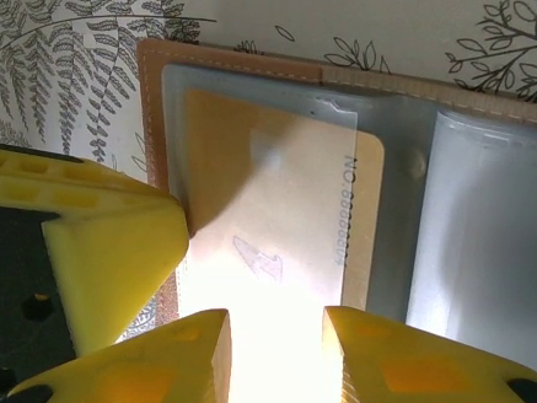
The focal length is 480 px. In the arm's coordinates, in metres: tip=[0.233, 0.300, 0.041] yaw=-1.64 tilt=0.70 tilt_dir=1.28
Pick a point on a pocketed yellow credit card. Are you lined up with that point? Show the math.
Pocketed yellow credit card: pixel (268, 198)
Where the gripper would land if it went straight down: (327, 290)
Gap right in the picture ≈ -0.016 m
Gap up in the picture ≈ 0.018 m
Picture right, in the arm's axes = (cos(yaw), sin(yaw)) = (cos(-1.64), sin(-1.64)) = (-0.069, -0.998)
Picture up, in the arm's axes = (-sin(yaw), cos(yaw)) = (0.998, -0.069)
Move = gap right × picture right + gap up × picture up = -0.016 × (-0.069, -0.998) + 0.018 × (0.998, -0.069) = (0.019, 0.015) m
Target = tip + move = (0.233, 0.300) + (0.019, 0.015) = (0.252, 0.315) m
Distance to move = √(0.019² + 0.015²) = 0.024 m
Lined up (within 0.02 m)? 0.024 ≥ 0.02, so no
